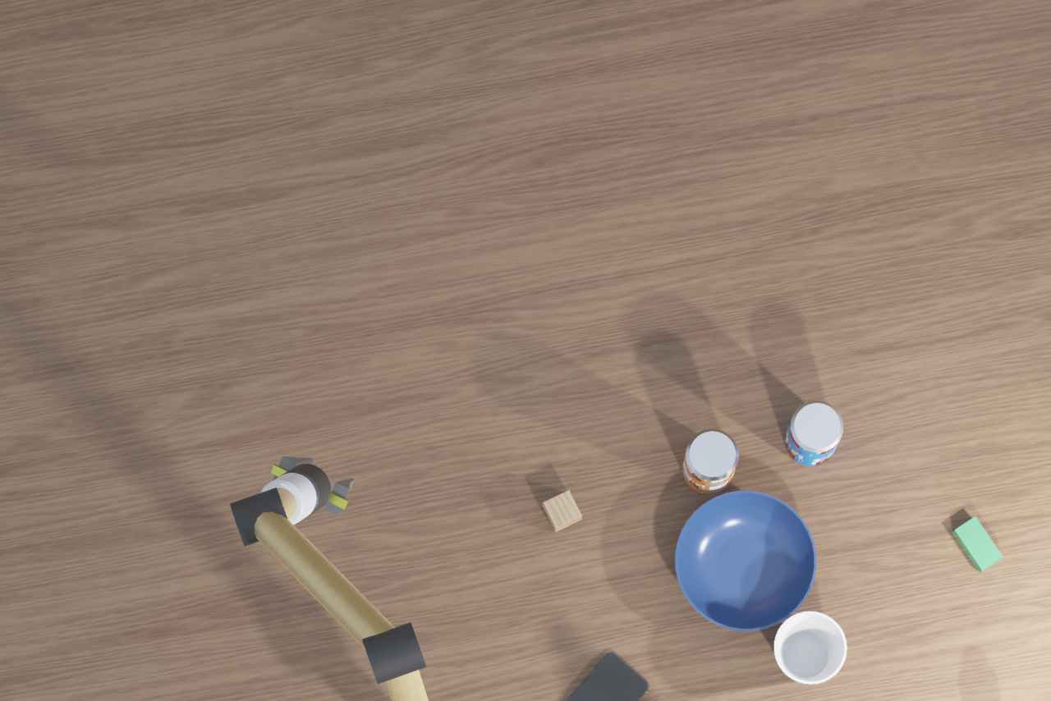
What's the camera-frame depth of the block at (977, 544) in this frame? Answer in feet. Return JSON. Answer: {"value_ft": 16.4}
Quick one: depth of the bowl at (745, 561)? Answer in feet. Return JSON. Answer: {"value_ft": 16.5}
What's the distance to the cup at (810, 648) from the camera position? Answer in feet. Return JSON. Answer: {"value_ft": 16.4}
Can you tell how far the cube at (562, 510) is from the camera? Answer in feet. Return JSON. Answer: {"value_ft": 16.4}
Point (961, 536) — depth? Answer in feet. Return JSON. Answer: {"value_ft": 16.4}
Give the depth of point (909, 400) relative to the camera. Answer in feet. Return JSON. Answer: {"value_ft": 16.6}
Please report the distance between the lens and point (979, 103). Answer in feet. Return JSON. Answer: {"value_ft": 16.9}
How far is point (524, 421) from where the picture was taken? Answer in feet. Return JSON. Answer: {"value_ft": 16.6}
